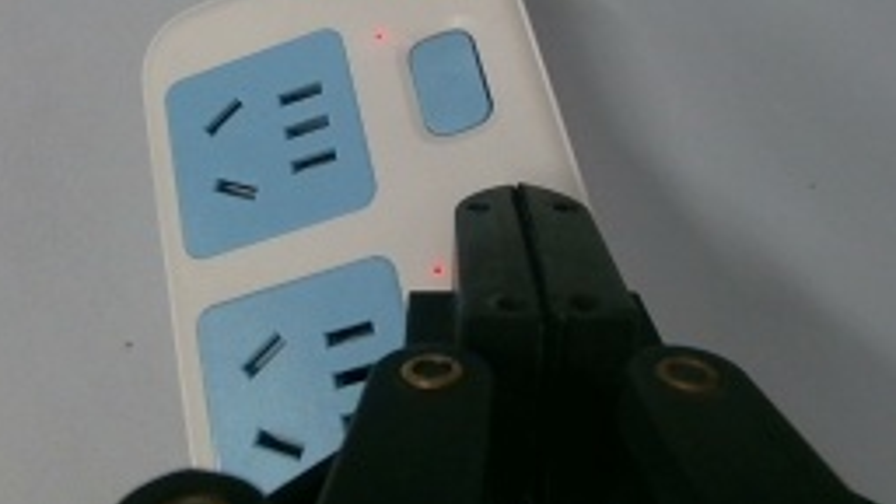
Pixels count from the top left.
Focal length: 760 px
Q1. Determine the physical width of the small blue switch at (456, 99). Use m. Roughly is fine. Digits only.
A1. 0.01

